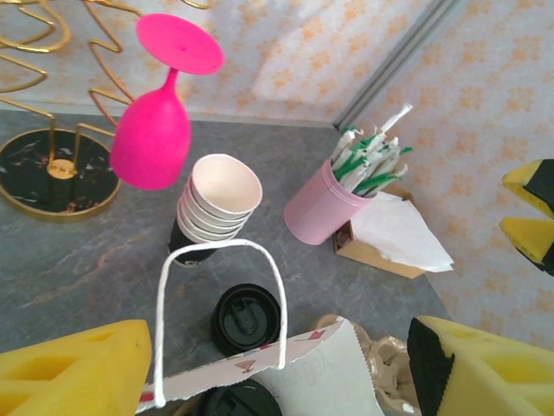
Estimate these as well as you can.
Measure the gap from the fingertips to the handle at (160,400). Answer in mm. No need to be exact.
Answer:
The handle at (160,400) lies roughly 116 millimetres from the fingertips.
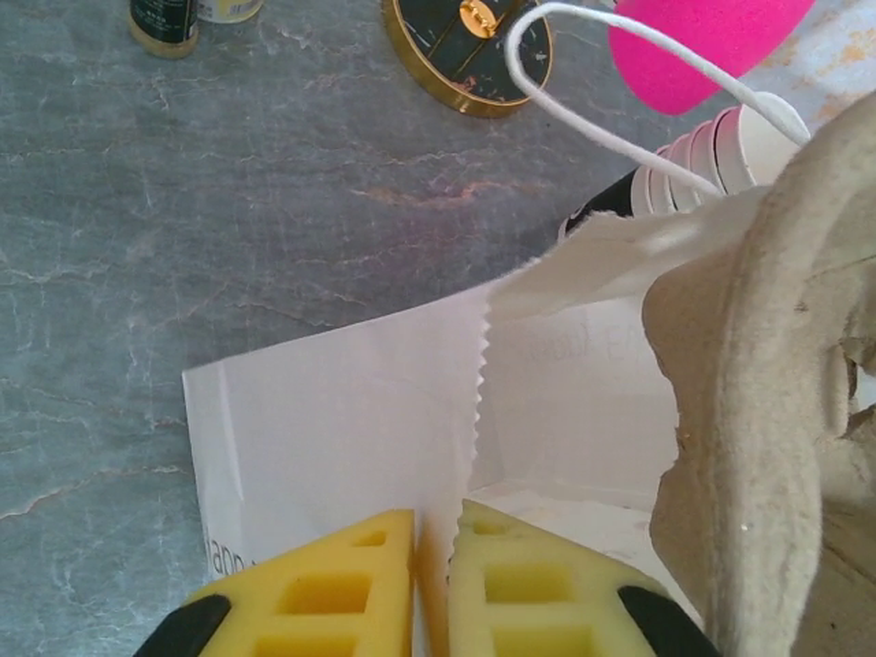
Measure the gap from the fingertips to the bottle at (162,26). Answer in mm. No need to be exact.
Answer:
The bottle at (162,26) lies roughly 346 millimetres from the fingertips.
